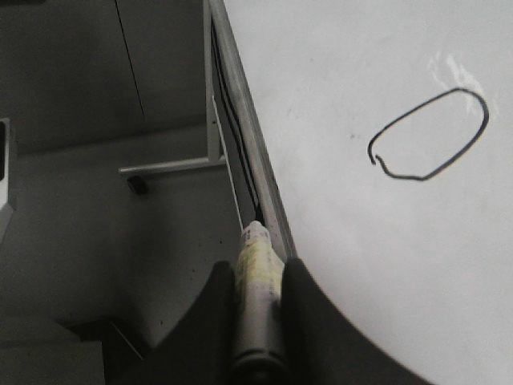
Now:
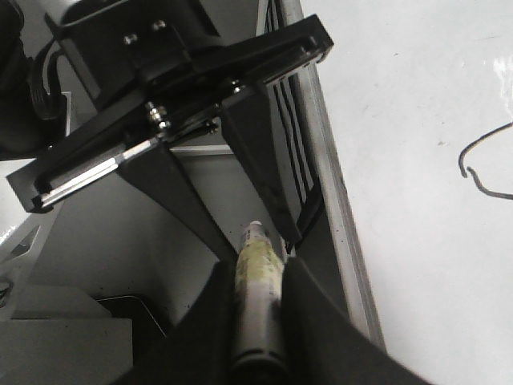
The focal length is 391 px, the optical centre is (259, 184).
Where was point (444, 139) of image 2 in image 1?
[355, 133]
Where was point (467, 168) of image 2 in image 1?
[375, 155]
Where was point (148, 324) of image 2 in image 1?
[119, 345]
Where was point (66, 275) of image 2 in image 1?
[31, 304]
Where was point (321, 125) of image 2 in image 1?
[253, 129]
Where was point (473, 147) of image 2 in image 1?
[379, 137]
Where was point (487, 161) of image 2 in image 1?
[392, 148]
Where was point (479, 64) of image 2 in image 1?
[379, 62]
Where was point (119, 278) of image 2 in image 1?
[86, 302]
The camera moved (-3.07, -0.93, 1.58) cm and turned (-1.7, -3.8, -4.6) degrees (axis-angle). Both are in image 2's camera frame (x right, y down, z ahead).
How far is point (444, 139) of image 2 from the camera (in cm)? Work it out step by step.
In image 1: (355, 133)
Lens distortion: small
With the camera's turn undone = (355, 133) rotated by (1.7, 3.8, 4.6) degrees = (388, 129)
Shift in x = 388 - 444 = -56 px
Pixels from centre = 388 - 259 = 129 px
Depth = (focal length * move right - pixels from centre * move ahead) / shift = (391 * (-3.07) - 129 * 1.58) / (-56) = (-1200.37 - 203.82) / (-56) = -1404.19 / (-56) = 25.1 cm
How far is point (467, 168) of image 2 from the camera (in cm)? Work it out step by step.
In image 1: (375, 155)
Lens distortion: small
With the camera's turn undone = (375, 155) rotated by (1.7, 3.8, 4.6) degrees = (407, 153)
Shift in x = 407 - 467 = -60 px
Pixels from centre = 407 - 259 = 148 px
Depth = (focal length * move right - pixels from centre * move ahead) / shift = (391 * (-3.07) - 148 * 1.58) / (-60) = (-1200.37 - 233.84) / (-60) = -1434.21 / (-60) = 23.9 cm
